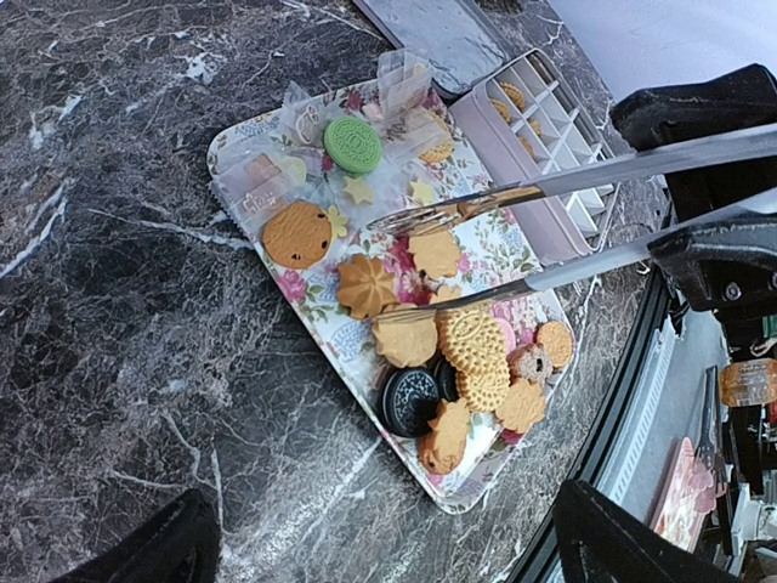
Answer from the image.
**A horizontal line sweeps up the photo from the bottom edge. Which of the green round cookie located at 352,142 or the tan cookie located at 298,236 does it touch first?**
the tan cookie

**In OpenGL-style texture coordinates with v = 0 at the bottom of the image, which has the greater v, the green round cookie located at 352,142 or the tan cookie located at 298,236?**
the green round cookie

